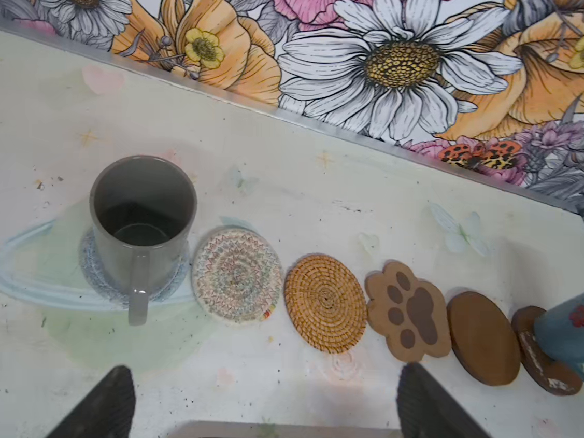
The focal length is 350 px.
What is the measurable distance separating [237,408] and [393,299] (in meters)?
0.229

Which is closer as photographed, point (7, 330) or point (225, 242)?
point (7, 330)

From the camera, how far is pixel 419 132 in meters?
0.629

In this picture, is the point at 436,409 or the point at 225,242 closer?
the point at 436,409

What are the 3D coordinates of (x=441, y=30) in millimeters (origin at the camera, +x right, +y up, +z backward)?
(201, 239, -468)

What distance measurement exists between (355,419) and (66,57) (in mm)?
546

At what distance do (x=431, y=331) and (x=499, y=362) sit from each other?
0.099 meters

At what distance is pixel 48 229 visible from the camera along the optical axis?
342 mm

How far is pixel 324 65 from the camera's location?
51.3 centimetres

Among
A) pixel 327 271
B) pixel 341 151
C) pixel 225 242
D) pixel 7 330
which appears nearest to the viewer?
pixel 7 330

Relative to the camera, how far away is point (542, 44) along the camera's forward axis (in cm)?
48.7

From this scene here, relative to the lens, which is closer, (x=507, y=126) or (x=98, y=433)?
(x=98, y=433)

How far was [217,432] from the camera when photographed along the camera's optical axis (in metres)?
0.331

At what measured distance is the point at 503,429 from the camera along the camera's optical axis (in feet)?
1.495

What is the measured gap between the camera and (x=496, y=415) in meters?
0.460

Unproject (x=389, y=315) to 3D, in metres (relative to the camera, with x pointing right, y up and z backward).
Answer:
(0.119, -0.110, -0.454)

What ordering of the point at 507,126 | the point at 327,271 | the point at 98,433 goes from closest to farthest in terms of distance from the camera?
1. the point at 98,433
2. the point at 327,271
3. the point at 507,126

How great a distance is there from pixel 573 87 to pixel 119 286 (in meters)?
0.676

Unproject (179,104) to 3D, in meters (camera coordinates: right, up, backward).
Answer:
(-0.163, 0.154, -0.480)

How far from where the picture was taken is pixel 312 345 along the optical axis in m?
0.400

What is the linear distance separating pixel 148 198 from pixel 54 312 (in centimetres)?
12.8

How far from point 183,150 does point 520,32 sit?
473mm

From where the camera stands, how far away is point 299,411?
0.368 m
